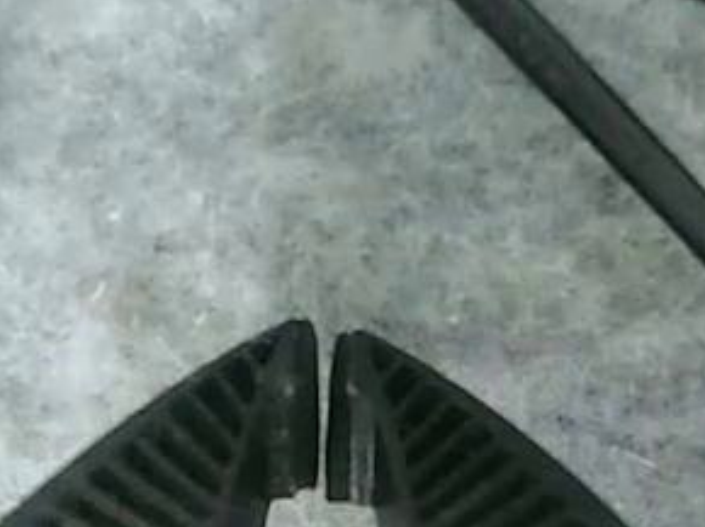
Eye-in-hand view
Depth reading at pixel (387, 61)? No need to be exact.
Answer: 0.11 m or so.
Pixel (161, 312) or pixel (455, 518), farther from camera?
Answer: Pixel (161, 312) is further away.
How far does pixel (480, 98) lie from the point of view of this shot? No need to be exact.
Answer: The depth is 0.11 m.
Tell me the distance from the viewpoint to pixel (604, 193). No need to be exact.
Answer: Roughly 0.12 m.
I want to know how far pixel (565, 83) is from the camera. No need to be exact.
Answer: 0.11 m from the camera.
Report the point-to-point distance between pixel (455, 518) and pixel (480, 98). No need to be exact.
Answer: It comes to 0.04 m.
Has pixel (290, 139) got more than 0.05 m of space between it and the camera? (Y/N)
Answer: Y
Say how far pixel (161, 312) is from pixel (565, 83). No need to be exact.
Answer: My estimate is 0.05 m.
